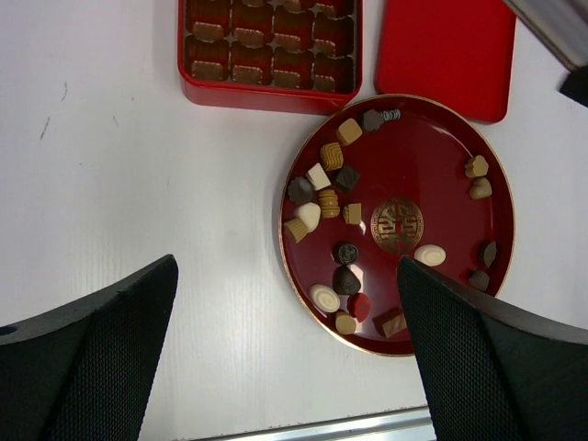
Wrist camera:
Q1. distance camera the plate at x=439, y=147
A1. Around 17.8in

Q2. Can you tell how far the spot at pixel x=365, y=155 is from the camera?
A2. Around 16.9in

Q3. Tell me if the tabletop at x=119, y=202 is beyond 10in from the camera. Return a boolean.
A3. True

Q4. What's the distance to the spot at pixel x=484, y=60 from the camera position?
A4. Around 18.6in

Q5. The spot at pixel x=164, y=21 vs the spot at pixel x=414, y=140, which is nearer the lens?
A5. The spot at pixel x=164, y=21

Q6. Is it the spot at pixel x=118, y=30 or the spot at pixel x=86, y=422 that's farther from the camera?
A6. The spot at pixel x=118, y=30

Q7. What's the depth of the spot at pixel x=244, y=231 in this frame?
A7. Around 15.6in

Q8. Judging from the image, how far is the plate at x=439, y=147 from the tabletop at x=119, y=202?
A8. Around 14.9in

